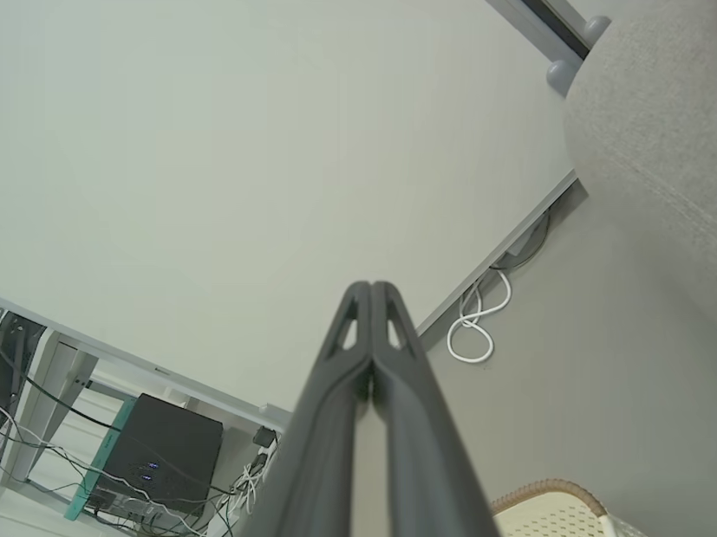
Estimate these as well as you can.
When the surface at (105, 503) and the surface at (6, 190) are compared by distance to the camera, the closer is the surface at (6, 190).
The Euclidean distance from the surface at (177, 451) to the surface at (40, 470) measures 0.57 m.
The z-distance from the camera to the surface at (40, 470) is 1.50 m.
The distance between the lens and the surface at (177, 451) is 1.97 m.
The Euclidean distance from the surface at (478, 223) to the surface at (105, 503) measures 1.77 m.
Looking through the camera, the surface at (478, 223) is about 0.79 m away.
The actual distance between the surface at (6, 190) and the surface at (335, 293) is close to 0.61 m.
